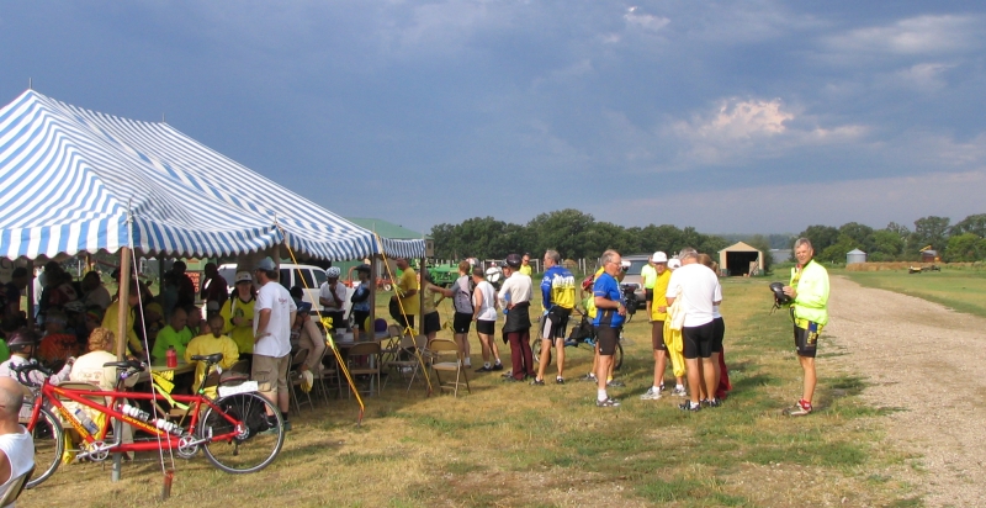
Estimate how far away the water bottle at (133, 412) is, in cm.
555.1
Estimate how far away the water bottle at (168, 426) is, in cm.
561.9
